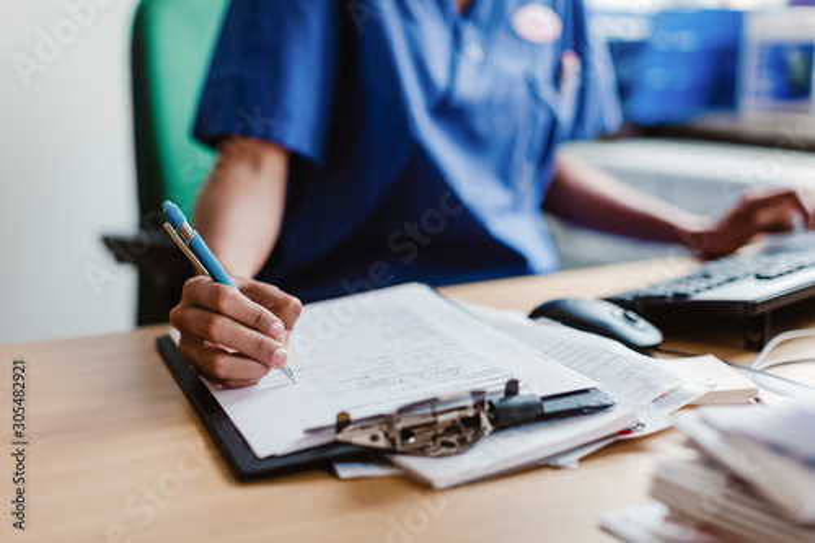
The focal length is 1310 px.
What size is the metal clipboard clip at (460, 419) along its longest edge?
149 millimetres.
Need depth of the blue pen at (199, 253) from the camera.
807 millimetres.
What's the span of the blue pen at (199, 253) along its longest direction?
136 millimetres.
